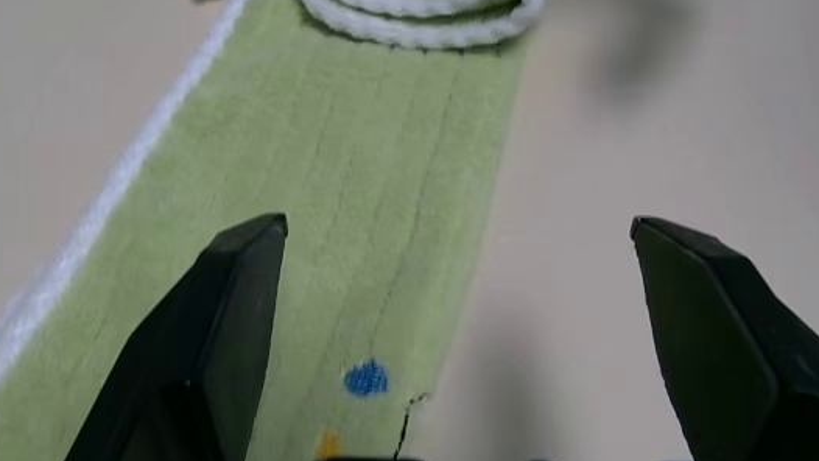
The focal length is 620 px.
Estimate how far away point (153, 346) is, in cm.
8.0
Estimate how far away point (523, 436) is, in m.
0.17
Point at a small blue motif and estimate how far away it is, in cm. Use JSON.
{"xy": [365, 379], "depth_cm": 17.5}
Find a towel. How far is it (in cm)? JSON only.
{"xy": [386, 153], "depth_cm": 21.6}
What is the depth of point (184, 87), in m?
0.23
